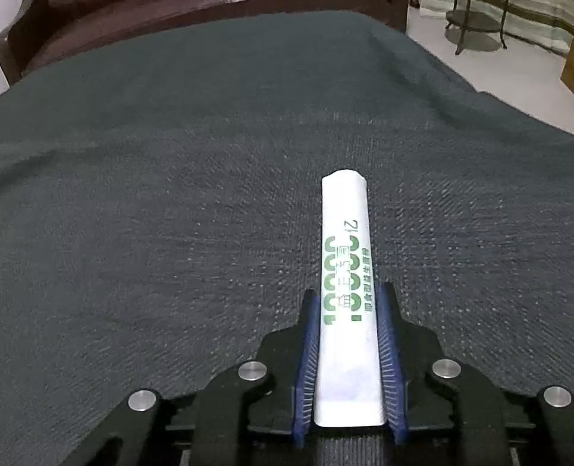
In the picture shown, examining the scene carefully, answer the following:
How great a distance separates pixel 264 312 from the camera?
14.8cm

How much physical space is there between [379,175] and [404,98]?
124mm

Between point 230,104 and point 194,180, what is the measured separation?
0.11 meters

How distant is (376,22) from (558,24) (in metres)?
1.78

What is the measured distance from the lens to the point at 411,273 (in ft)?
0.49

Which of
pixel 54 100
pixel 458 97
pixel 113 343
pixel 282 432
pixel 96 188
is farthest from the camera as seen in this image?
pixel 54 100

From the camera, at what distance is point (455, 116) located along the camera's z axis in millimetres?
255

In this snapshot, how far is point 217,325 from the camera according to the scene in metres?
0.15

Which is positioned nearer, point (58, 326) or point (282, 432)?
point (282, 432)

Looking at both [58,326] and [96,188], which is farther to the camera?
[96,188]

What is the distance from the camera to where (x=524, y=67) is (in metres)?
1.32

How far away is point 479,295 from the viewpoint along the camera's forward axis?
5.48 inches

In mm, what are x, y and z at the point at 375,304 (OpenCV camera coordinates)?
(30, 25, 122)

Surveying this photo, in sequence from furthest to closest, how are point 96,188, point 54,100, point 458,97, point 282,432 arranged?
point 54,100, point 458,97, point 96,188, point 282,432

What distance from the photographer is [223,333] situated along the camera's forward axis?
0.14 metres

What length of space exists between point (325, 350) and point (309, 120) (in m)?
0.16

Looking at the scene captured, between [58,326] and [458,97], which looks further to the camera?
[458,97]

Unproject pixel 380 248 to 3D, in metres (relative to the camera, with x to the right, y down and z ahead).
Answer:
(0.042, 0.007, 0.161)

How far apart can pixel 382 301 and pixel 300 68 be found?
0.853ft

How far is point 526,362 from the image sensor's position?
117 millimetres

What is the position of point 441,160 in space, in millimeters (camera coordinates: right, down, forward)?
(86, -41, 191)

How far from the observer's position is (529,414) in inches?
2.42
